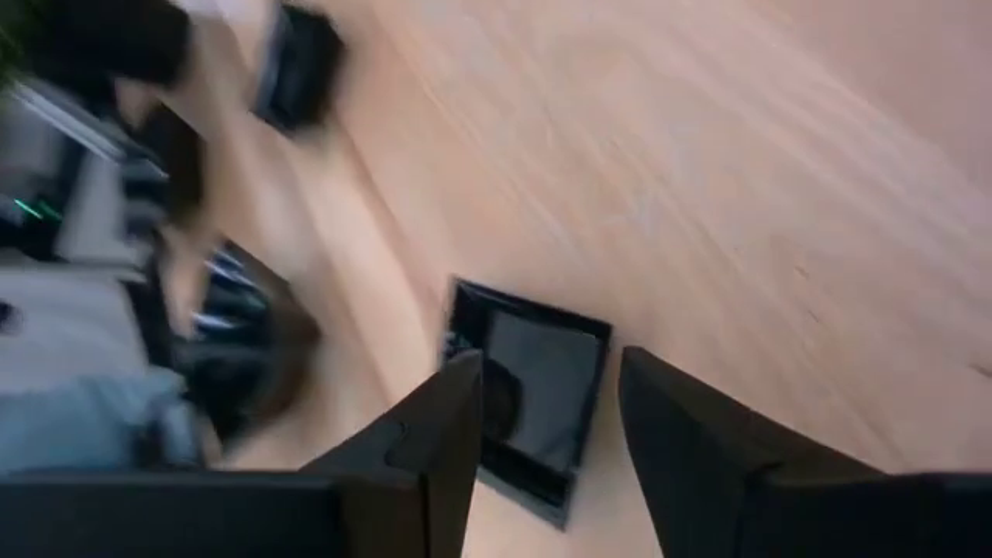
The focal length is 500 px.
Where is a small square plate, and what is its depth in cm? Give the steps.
Location: (533, 396)
Endpoints: (490, 483), (535, 302)
Size in the image = sqrt((535 - 490)^2 + (483 - 302)^2) = 187 px
Physical size ≈ 6.1 cm
Depth = focal length * physical size / size in the image = 500 * 6.1 / 187 = 16.3 cm
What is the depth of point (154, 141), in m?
0.336
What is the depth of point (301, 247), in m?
0.267
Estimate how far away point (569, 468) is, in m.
0.149
